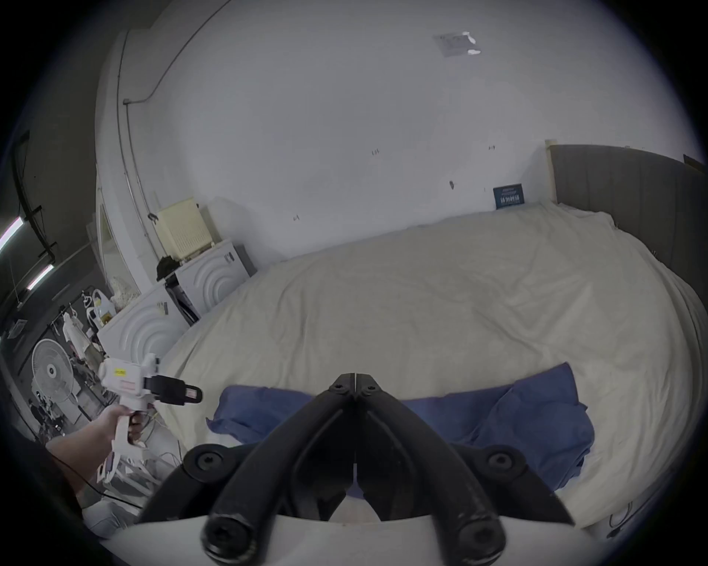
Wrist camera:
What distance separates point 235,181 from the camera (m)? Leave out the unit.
1.280

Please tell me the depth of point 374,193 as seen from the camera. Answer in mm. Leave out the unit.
1089

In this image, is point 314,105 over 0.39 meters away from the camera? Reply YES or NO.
YES

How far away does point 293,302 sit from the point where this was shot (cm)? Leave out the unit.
73.6

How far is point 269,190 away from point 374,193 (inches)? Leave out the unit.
27.7

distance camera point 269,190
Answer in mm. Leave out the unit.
1250

